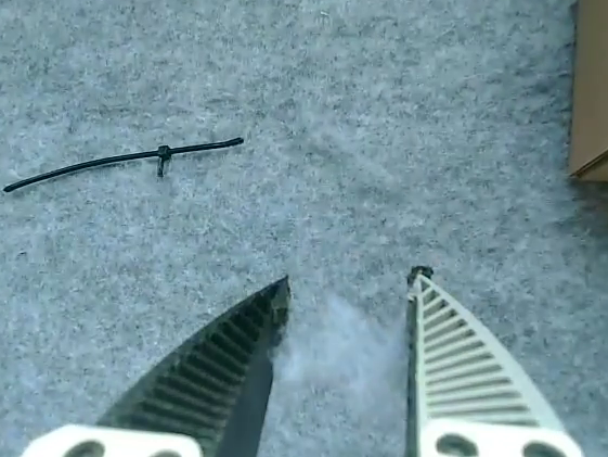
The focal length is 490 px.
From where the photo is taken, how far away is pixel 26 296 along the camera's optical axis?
209mm

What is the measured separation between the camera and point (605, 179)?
17.1 cm

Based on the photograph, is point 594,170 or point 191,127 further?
point 191,127

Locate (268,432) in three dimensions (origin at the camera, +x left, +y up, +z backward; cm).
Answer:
(1.3, -7.6, -18.4)

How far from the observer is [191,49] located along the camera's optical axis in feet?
0.689

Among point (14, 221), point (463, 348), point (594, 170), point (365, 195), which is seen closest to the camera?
point (463, 348)

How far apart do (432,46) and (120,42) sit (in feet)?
0.441

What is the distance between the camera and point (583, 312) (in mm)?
171

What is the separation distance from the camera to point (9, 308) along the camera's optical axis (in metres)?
0.210

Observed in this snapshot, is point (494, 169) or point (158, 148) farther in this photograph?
point (158, 148)

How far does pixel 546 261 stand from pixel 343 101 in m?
0.096

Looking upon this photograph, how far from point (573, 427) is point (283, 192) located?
0.431 ft

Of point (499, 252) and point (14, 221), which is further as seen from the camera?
point (14, 221)

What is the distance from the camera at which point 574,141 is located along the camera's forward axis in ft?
0.563

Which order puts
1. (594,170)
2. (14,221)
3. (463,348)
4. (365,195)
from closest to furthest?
(463,348), (594,170), (365,195), (14,221)

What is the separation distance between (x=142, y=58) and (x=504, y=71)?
15.0 centimetres

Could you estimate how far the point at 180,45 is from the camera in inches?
8.32

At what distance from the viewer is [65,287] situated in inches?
8.14

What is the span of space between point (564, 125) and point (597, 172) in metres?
0.026

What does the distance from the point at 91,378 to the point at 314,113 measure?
140mm

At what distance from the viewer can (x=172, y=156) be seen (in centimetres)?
20.5

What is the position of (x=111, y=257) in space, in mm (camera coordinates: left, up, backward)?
(80, -12, -205)

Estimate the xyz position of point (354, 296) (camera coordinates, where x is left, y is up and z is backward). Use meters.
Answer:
(-0.019, -0.026, -0.185)
